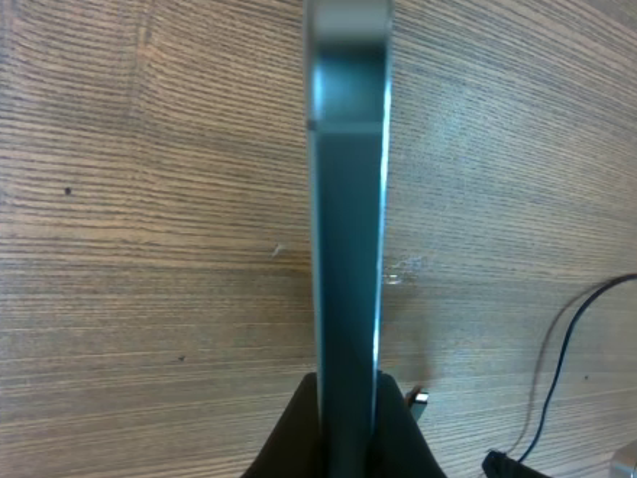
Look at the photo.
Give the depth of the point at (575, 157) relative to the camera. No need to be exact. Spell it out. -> twenty-six centimetres
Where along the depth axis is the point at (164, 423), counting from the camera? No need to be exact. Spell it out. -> twenty-four centimetres
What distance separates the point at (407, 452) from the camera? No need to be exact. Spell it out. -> six centimetres
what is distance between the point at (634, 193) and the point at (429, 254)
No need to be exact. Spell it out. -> sixteen centimetres
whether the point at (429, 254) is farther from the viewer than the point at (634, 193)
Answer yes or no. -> no
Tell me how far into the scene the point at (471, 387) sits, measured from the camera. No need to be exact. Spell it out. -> thirty-four centimetres
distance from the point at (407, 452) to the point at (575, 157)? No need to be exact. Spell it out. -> twenty-five centimetres
